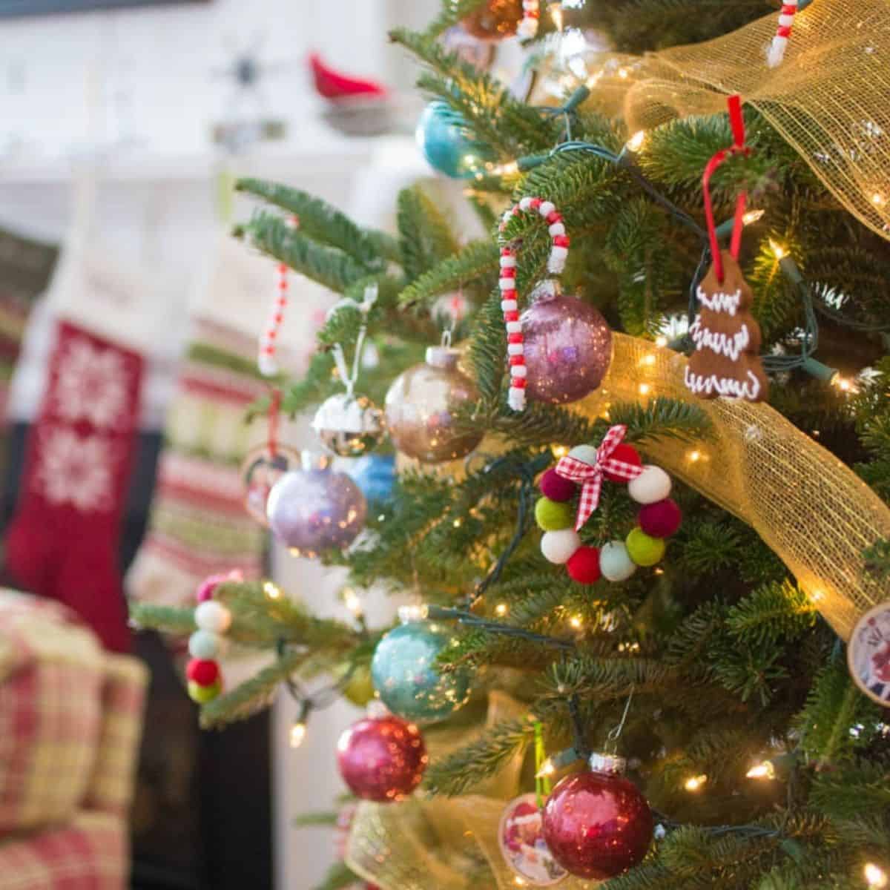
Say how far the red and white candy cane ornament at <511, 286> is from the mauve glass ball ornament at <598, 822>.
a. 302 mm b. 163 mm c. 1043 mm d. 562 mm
a

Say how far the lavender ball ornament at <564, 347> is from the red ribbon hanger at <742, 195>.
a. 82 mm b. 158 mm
b

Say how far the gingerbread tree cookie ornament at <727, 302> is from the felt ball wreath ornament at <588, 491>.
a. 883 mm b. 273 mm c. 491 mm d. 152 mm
d

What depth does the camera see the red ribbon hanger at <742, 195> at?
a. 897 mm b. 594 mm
a

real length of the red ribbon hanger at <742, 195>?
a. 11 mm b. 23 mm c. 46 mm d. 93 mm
d

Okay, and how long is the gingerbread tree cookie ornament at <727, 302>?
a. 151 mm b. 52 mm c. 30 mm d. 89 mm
a

